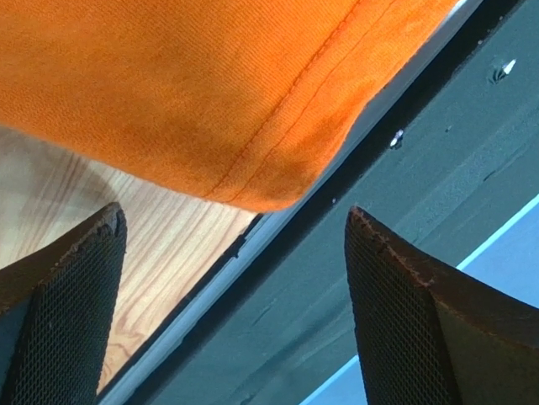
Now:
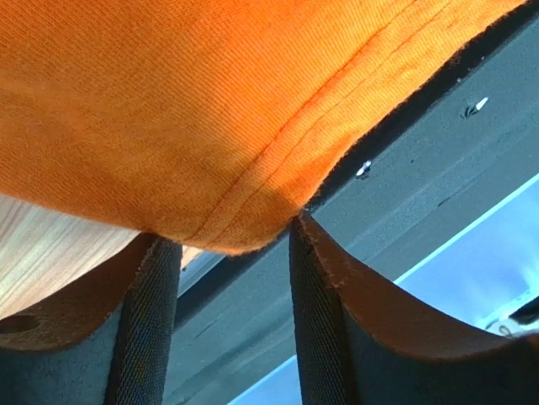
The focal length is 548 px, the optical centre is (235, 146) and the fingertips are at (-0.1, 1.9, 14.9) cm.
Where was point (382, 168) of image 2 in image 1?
[416, 138]
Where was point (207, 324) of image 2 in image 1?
[262, 310]
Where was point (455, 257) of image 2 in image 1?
[518, 244]
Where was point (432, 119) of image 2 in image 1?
[459, 84]
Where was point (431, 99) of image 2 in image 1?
[454, 63]
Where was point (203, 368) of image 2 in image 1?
[265, 361]
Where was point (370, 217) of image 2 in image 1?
[413, 193]
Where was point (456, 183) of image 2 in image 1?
[498, 155]
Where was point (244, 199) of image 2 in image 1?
[266, 151]
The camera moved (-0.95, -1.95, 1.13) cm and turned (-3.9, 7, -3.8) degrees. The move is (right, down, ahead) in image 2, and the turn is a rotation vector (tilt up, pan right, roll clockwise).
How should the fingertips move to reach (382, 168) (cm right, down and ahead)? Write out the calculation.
In image 1: (416, 138)
Lens distortion: small
Without the rotation = (416, 138) rotated by (3.9, -7, 3.8) degrees = (346, 111)
Disparity in y = 111 - 168 = -57 px
Pixels from centre = 111 - 146 = -35 px
Depth = (focal length × move down - pixels from centre × move ahead) / disparity = (548 × (-1.95) - (-35) × 1.13) / (-57) = (-1068.6 - (-39.55)) / (-57) = -1029.05 / (-57) = 18.1 cm
Right of the camera = (x - centre x) × depth / focal length = (382 - 235) × 18.1 / 548 = 4.9 cm
Down from the camera = (y - centre y) × depth / focal length = (168 - 146) × 18.1 / 548 = 0.7 cm
From the fingertips = (right, down, depth) - fingertips = (4.9, 0.7, 18.1) - (-0.1, 1.9, 14.9) = (5.0, -1.2, 3.2) cm
Is that point where the fingertips would close? no
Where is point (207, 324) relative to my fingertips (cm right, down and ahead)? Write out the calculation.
In image 1: (262, 310)
Lens distortion: small
Without the rotation = (262, 310) rotated by (3.9, -7, 3.8) degrees = (186, 270)
Disparity in y = 270 - 324 = -54 px
Pixels from centre = 270 - 146 = 124 px
Depth = (focal length × move down - pixels from centre × move ahead) / disparity = (548 × (-1.95) - 124 × 1.13) / (-54) = (-1068.6 - 140.12) / (-54) = -1208.72 / (-54) = 22.4 cm
Right of the camera = (x - centre x) × depth / focal length = (207 - 235) × 22.4 / 548 = -1.1 cm
Down from the camera = (y - centre y) × depth / focal length = (324 - 146) × 22.4 / 548 = 7.3 cm
From the fingertips = (right, down, depth) - fingertips = (-1.1, 7.3, 22.4) - (-0.1, 1.9, 14.9) = (-1.0, 5.4, 7.5) cm
Is that point where the fingertips would close? no
